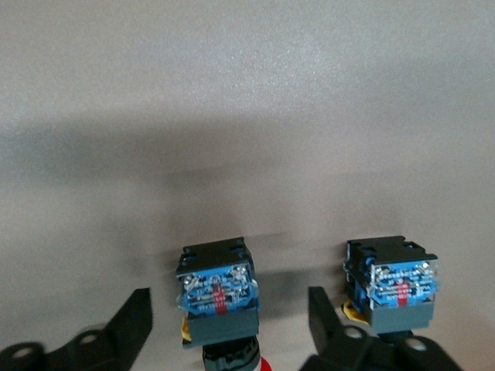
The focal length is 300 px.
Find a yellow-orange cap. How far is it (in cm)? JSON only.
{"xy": [353, 312], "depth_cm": 15.3}
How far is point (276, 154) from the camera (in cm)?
14.1
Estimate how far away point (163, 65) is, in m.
0.127
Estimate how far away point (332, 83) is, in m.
0.136
